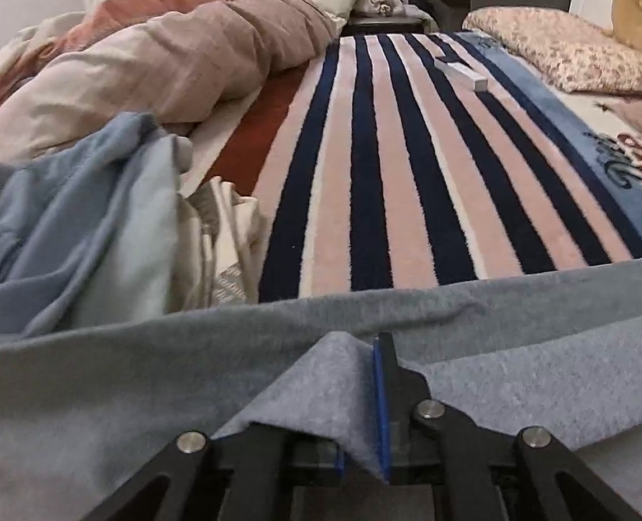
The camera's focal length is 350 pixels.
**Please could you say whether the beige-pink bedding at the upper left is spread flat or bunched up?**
Bunched up

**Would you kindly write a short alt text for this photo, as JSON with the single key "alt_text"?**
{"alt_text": "A black gripper pinching grey fabric in front of a bed with a striped cover"}

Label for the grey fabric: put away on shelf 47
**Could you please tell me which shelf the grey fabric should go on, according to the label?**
Shelf 47

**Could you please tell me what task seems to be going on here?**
Handling or folding laundry

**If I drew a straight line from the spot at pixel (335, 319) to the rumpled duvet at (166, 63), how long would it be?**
41.0 centimeters

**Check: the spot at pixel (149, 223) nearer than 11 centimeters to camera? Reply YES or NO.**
NO

